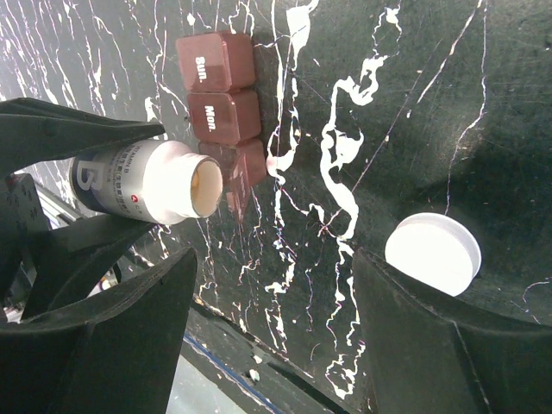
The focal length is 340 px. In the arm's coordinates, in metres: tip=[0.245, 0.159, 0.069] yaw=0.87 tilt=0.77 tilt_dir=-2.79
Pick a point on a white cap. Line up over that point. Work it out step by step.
White cap: pixel (429, 246)
Going straight down, the gripper lands at: (340, 208)
Gap right in the picture ≈ 0.052 m
Gap up in the picture ≈ 0.005 m (as if seen from straight overhead; perspective puts the point's pixel below the landing spot)
Picture right, in the arm's axes = (cos(yaw), sin(yaw)) = (cos(0.87), sin(0.87)) = (0.645, 0.764)
Picture up, in the arm's axes = (-sin(yaw), cos(yaw)) = (-0.764, 0.645)
Move = gap right × picture right + gap up × picture up = 0.052 × (0.645, 0.764) + 0.005 × (-0.764, 0.645) = (0.030, 0.043) m
Goal = tip + move = (0.245, 0.159) + (0.030, 0.043) = (0.275, 0.202) m
Distance to move = √(0.030² + 0.043²) = 0.052 m
Lined up already (within 0.02 m)? 0.052 ≥ 0.02, so no
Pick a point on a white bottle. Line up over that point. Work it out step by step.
White bottle: pixel (150, 180)
Going straight down, the gripper lands at: (340, 208)
Gap right in the picture ≈ -0.080 m
Gap up in the picture ≈ 0.015 m
Picture right, in the arm's axes = (cos(yaw), sin(yaw)) = (cos(0.87), sin(0.87)) = (0.645, 0.764)
Picture up, in the arm's axes = (-sin(yaw), cos(yaw)) = (-0.764, 0.645)
Move = gap right × picture right + gap up × picture up = -0.080 × (0.645, 0.764) + 0.015 × (-0.764, 0.645) = (-0.063, -0.051) m
Goal = tip + move = (0.245, 0.159) + (-0.063, -0.051) = (0.182, 0.108) m
Distance to move = √((-0.063)² + (-0.051)²) = 0.081 m
Lined up already (within 0.02 m)? 0.081 ≥ 0.02, so no
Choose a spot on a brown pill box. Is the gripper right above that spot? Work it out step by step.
Brown pill box: pixel (216, 59)
Going straight down, the gripper lands at: (340, 208)
Gap right in the picture ≈ -0.064 m
Gap up in the picture ≈ 0.073 m
Picture right, in the arm's axes = (cos(yaw), sin(yaw)) = (cos(0.87), sin(0.87)) = (0.645, 0.764)
Picture up, in the arm's axes = (-sin(yaw), cos(yaw)) = (-0.764, 0.645)
Move = gap right × picture right + gap up × picture up = -0.064 × (0.645, 0.764) + 0.073 × (-0.764, 0.645) = (-0.097, -0.002) m
Goal = tip + move = (0.245, 0.159) + (-0.097, -0.002) = (0.148, 0.157) m
Distance to move = √((-0.097)² + (-0.002)²) = 0.097 m
Lined up (within 0.02 m)? 0.097 ≥ 0.02, so no
